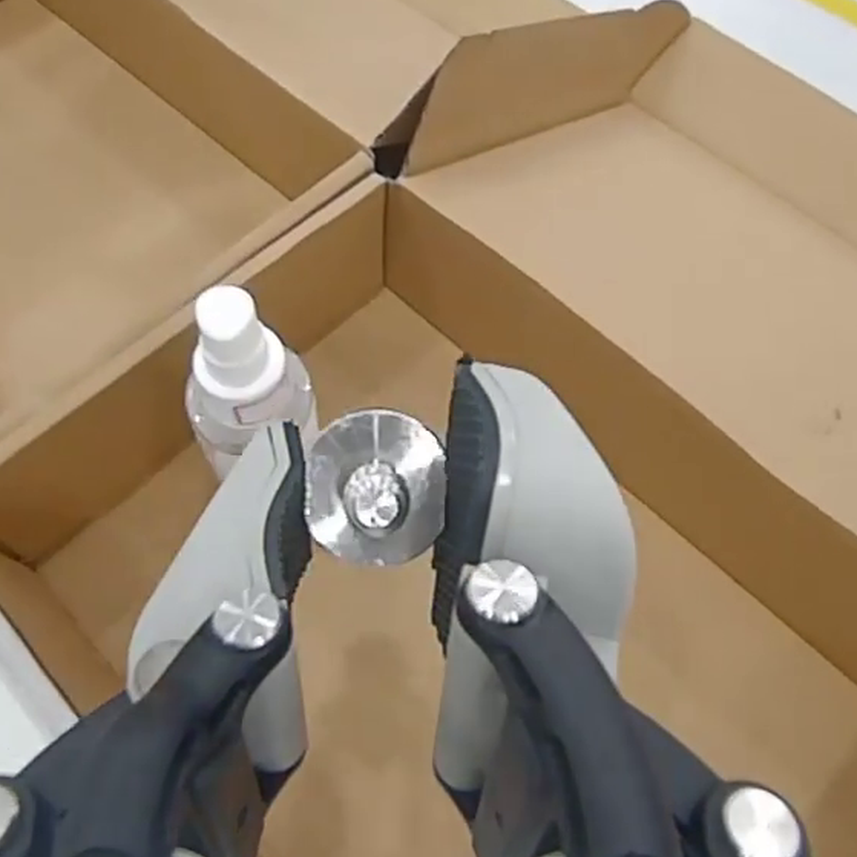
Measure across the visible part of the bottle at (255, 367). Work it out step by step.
Actual span ≈ 3.4 cm
Endpoints: (186, 396), (294, 352)
Span in pixels = √((294 − 186)² + (396 − 352)²) = 117 px
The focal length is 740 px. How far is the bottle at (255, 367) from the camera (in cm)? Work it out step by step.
Distance = focal length × actual span / span in pixels = 740 × 3.4 / 117 = 21.5 cm
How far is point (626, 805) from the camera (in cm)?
6.6
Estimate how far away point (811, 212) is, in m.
0.389
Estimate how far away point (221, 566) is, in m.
0.098
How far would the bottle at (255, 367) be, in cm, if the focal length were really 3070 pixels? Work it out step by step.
Distance = focal length × actual span / span in pixels = 3070 × 3.4 / 117 = 89.2 cm
